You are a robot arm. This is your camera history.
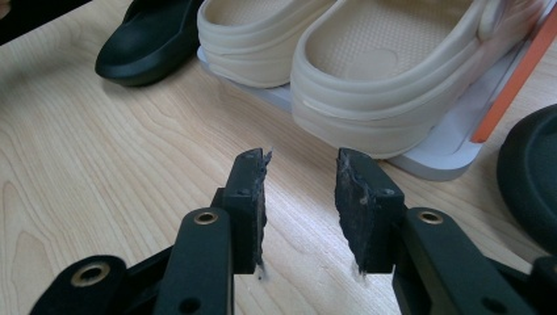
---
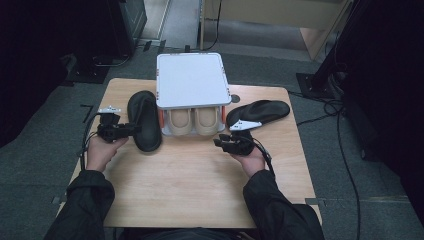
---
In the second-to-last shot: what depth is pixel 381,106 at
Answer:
That's 0.135 meters.
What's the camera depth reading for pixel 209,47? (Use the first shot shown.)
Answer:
Depth: 0.199 meters.
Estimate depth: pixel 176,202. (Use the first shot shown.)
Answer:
Roughly 0.188 meters from the viewpoint.
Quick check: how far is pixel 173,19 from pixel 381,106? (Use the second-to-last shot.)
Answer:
Approximately 0.237 meters.
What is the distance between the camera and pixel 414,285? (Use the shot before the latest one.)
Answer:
Its depth is about 0.068 meters.
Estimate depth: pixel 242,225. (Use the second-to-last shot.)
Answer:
About 0.077 meters.
